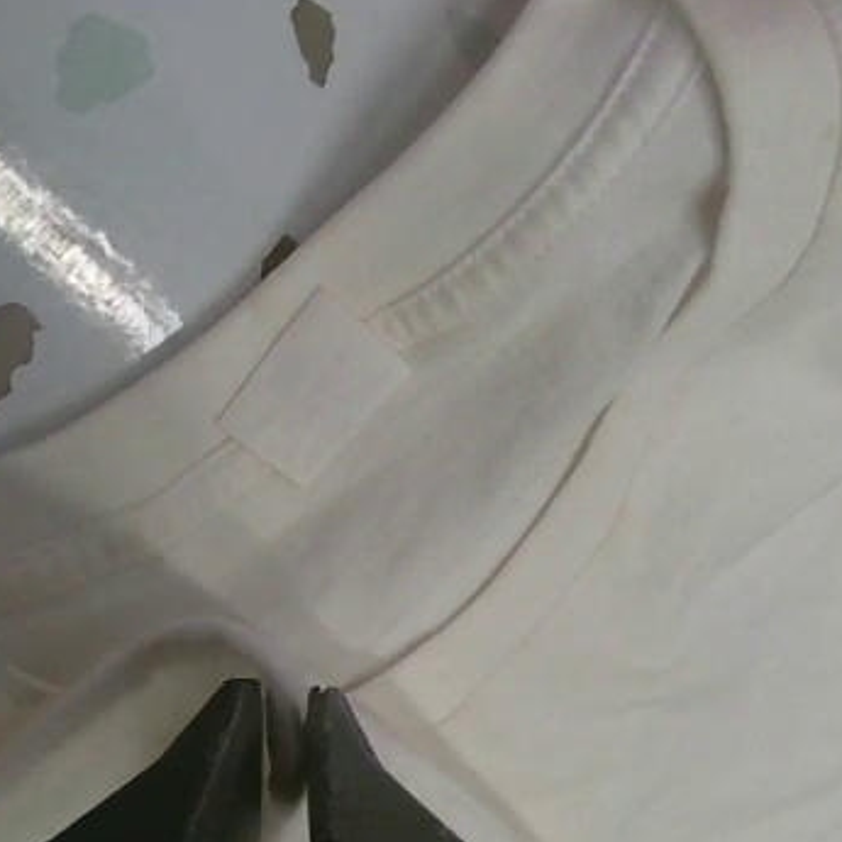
**lateral offset of the collar at pixel (564, 220) from the gripper fingers? Report lengths in inches. Answer in JSON. Count left as positive.**
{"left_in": -2.1}

**How far ahead of the fingertips, along the gripper's axis, is the collar at pixel (564, 220)? Report lengths in inches. Answer in JSON.**
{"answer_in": 3.3}

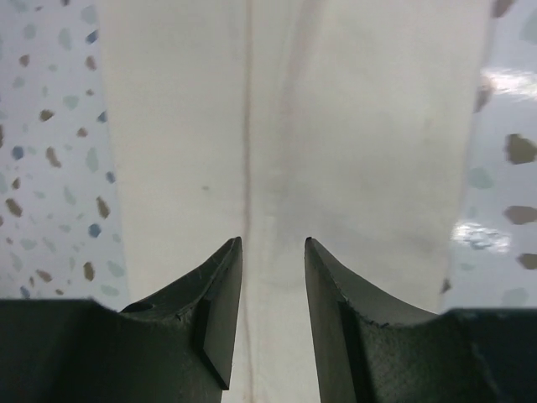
**lateral offset of the flat cloth at pixel (336, 126) from the gripper fingers? Report lengths in inches. Answer in JSON. Use signs: + is left.**
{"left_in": -1.6}

**How far ahead of the fingertips, along the gripper's axis, is the flat cloth at pixel (336, 126)? Report lengths in inches. Answer in JSON.**
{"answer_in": 3.6}

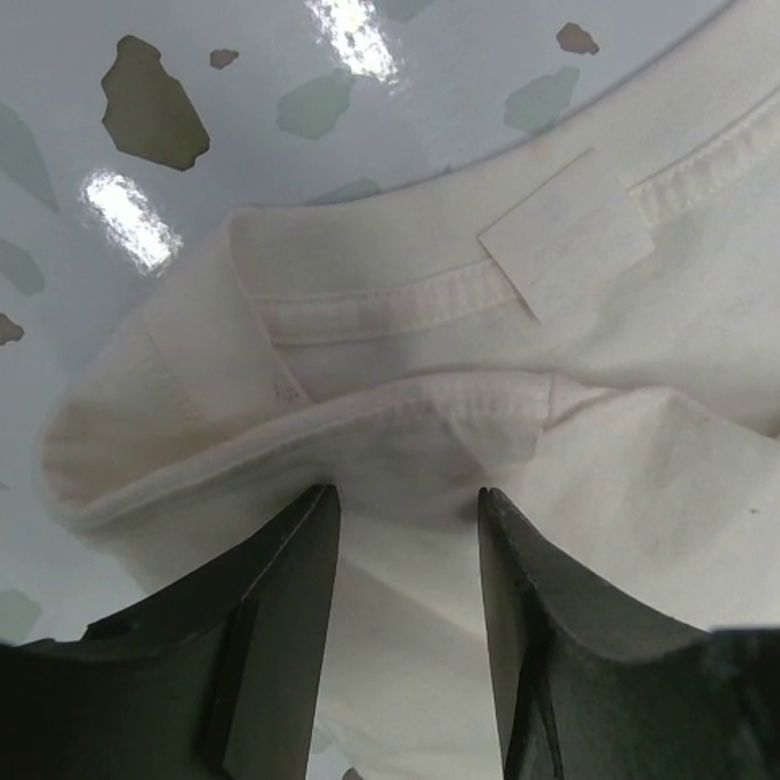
**lateral offset of the small blank label at pixel (566, 228) from the gripper fingers? Report lengths in inches. Answer in JSON. Use signs: + is left.**
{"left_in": -1.4}

**How far ahead of the fingertips, along the gripper's axis, is the small blank label at pixel (566, 228)? Report lengths in inches. Answer in JSON.**
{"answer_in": 1.4}

